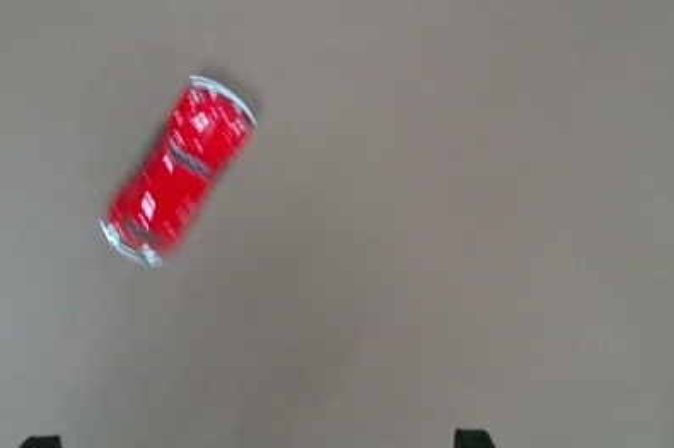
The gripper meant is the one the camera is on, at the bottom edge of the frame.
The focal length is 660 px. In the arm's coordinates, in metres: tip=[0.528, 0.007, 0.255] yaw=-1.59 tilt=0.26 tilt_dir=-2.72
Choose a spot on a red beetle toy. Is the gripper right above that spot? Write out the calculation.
Red beetle toy: at (156, 205)
Going straight down, the gripper lands at: (238, 167)
Gap right in the image ≈ -0.050 m
Gap up in the image ≈ -0.014 m
Image right, in the arm's axes = (cos(yaw), sin(yaw)) = (cos(-1.59), sin(-1.59)) = (-0.019, -1.000)
Image up, in the arm's axes = (-sin(yaw), cos(yaw)) = (1.000, -0.019)
Move = gap right × image right + gap up × image up = -0.050 × (-0.019, -1.000) + (-0.014) × (1.000, -0.019) = (-0.013, 0.050) m
Target = tip + move = (0.528, 0.007) + (-0.013, 0.050) = (0.515, 0.057) m
Distance to move = √((-0.013)² + 0.050²) = 0.052 m
Lined up (within 0.02 m)? 0.052 ≥ 0.02, so no
